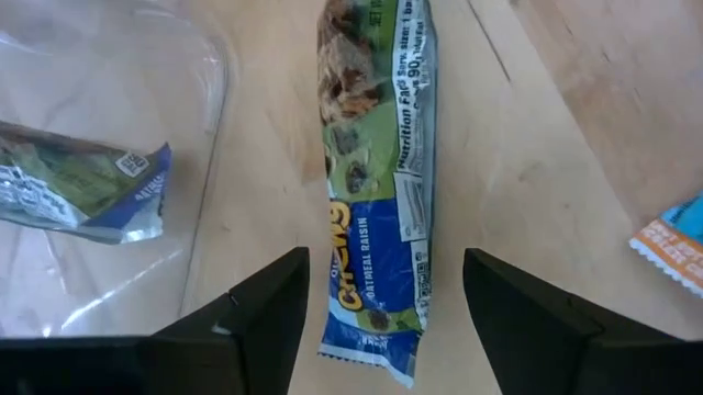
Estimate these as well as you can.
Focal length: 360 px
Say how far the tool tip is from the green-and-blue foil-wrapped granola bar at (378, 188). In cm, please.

2.6

